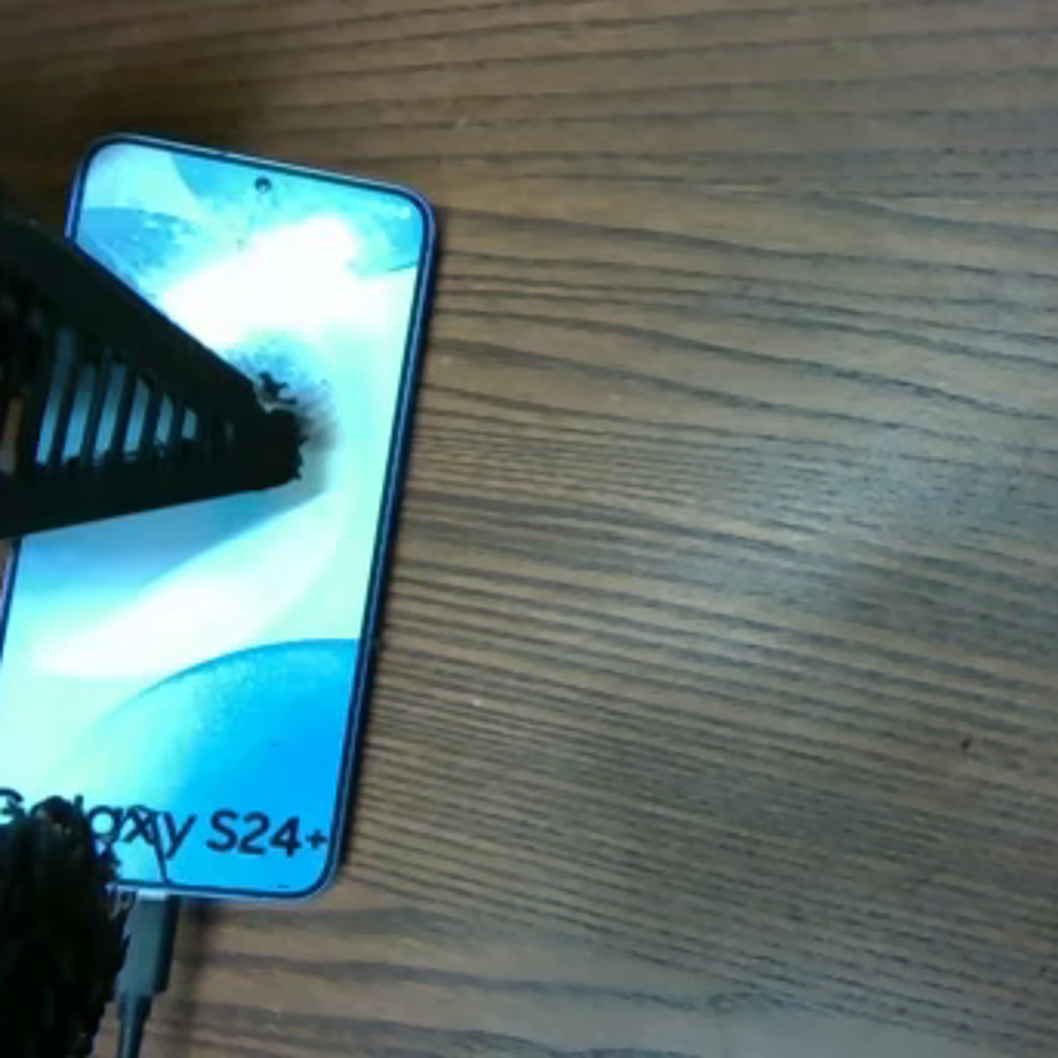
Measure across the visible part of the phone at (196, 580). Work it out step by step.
Actual size ≈ 16.0 cm
Edges: (143, 886), (269, 160)
Apparent size = √((269 − 143)² + (886 − 160)²) = 737 px
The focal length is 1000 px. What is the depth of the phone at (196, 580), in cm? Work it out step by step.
Distance = focal length × actual size ÷ apparent size = 1000 × 16.0 ÷ 737 = 21.7 cm
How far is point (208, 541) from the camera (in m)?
0.219
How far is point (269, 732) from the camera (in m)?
0.218
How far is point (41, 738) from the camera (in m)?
0.213
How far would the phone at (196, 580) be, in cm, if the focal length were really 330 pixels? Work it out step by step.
Distance = focal length × actual size ÷ apparent size = 330 × 16.0 ÷ 737 = 7.2 cm
